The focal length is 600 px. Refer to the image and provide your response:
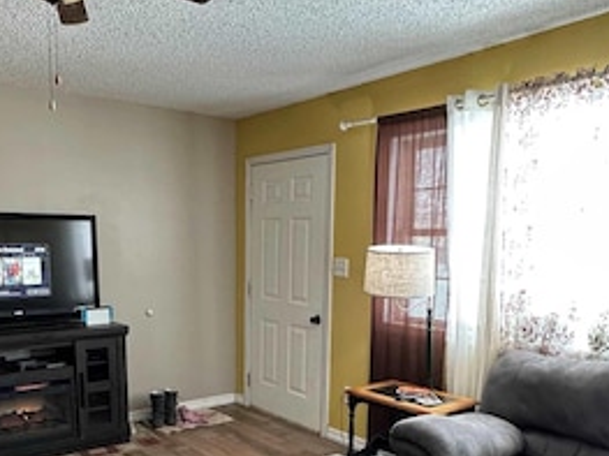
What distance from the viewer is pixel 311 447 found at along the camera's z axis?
4.02 m

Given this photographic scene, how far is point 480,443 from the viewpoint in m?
2.57

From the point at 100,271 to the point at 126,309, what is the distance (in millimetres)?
360

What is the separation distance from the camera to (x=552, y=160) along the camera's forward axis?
123 inches

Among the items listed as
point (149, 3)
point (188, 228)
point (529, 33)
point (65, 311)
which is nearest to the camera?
point (149, 3)

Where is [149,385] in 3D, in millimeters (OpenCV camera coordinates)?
(-1282, 1305, 4665)

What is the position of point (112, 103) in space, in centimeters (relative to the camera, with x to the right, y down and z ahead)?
(-145, -89, 457)

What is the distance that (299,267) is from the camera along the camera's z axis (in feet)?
15.0

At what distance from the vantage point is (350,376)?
4101mm

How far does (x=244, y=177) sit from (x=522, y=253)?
2.63 m

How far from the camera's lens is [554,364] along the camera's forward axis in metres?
2.81

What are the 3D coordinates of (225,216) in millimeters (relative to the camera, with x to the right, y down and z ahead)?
(-702, -59, 5218)

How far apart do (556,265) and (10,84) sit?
3.51m

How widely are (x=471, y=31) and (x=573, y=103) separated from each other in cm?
62

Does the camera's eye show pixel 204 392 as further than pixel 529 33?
Yes

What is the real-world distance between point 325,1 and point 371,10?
0.25 m

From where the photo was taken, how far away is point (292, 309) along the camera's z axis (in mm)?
4623

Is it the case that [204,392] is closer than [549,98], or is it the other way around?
[549,98]

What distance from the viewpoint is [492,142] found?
3.39 meters

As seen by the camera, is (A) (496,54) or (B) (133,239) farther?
(B) (133,239)

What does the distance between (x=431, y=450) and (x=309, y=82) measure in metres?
2.60

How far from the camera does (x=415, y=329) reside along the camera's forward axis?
145 inches

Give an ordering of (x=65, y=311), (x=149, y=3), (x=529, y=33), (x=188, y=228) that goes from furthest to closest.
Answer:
(x=188, y=228) > (x=65, y=311) > (x=529, y=33) > (x=149, y=3)
